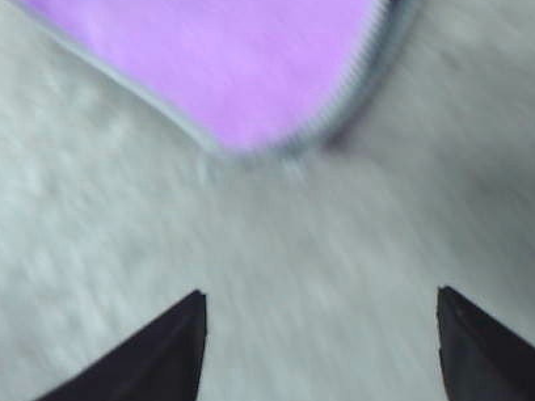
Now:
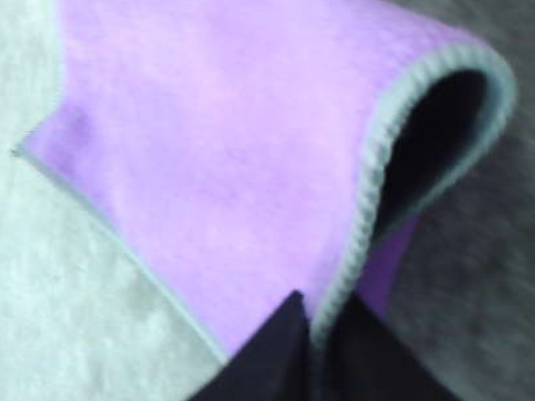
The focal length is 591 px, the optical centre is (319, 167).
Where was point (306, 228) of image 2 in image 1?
[264, 22]
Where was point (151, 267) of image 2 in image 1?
[124, 75]
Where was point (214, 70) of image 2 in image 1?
out of view
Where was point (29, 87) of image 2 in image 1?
out of view
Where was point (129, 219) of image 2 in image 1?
[103, 42]
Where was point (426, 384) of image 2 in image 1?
on the gripper
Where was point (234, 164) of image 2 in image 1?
out of view
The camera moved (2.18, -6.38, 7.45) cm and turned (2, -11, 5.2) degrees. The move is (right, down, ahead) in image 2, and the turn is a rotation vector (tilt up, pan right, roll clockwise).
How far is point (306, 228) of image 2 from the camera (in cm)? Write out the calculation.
Match in image 1: (264, 22)
Lens distortion: small
With the camera's turn undone = (264, 22) rotated by (-2, 11, -5.2) degrees = (366, 44)
Disparity in y = 44 − 228 = -184 px
Pixels from centre = 44 − 167 = -123 px
Depth = (focal length × move down − pixels from centre × move ahead) ÷ disparity = (591 × (-6.38) − (-123) × 7.45) ÷ (-184) = (-3770.58 − (-916.35)) ÷ (-184) = -2854.23 ÷ (-184) = 15.5 cm
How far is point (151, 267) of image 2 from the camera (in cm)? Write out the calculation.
Match in image 1: (124, 75)
Lens distortion: small
With the camera's turn undone = (124, 75) rotated by (-2, 11, -5.2) degrees = (238, 112)
Disparity in y = 112 − 267 = -155 px
Pixels from centre = 112 − 167 = -55 px
Depth = (focal length × move down − pixels from centre × move ahead) ÷ disparity = (591 × (-6.38) − (-55) × 7.45) ÷ (-155) = (-3770.58 − (-409.75)) ÷ (-155) = -3360.83 ÷ (-155) = 21.7 cm
